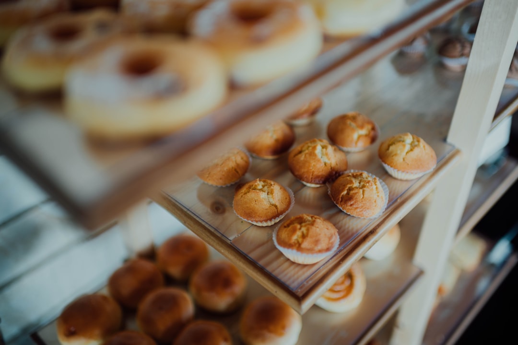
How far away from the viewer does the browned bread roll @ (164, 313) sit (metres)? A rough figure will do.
0.77
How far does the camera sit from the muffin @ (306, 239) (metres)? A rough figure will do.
0.60
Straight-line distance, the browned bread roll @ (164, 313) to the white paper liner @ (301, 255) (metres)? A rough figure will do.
0.26
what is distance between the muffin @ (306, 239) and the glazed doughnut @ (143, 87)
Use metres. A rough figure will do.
0.28
